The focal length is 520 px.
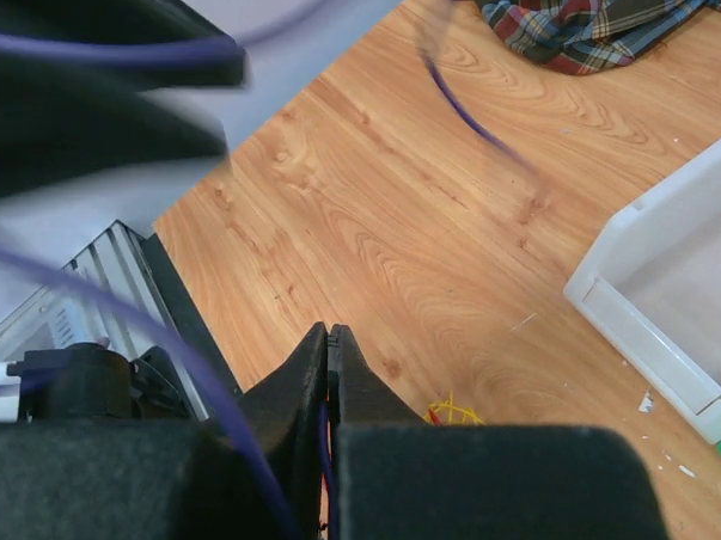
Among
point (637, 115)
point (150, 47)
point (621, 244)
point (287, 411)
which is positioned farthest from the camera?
point (637, 115)

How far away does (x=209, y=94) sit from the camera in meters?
0.588

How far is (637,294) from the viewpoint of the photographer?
0.354 meters

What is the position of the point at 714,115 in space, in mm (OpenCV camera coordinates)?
(270, -118, 393)

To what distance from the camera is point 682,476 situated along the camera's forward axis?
0.989 feet

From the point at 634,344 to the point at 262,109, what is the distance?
19.05 inches

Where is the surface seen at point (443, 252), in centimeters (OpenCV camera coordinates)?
(6.9, -1.5, 43.3)

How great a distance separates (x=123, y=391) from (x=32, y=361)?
0.062 metres

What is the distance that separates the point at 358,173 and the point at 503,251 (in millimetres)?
174

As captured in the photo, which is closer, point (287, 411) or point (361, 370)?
point (287, 411)

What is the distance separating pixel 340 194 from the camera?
1.666 feet

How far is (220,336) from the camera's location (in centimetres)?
48.6

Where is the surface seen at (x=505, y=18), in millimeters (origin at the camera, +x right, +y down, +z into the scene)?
(137, -239, 488)

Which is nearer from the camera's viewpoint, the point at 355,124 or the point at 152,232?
the point at 355,124

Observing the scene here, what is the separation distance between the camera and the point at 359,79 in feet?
1.886

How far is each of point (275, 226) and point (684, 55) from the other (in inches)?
15.41

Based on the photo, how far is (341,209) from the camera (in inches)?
19.65

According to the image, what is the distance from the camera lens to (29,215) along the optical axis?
0.573 meters

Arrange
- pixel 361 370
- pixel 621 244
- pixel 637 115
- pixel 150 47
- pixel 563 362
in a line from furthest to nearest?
pixel 637 115
pixel 563 362
pixel 621 244
pixel 150 47
pixel 361 370

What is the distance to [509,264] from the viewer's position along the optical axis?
0.404 m

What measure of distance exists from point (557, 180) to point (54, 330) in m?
0.556

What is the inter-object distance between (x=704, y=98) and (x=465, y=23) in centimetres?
25.0
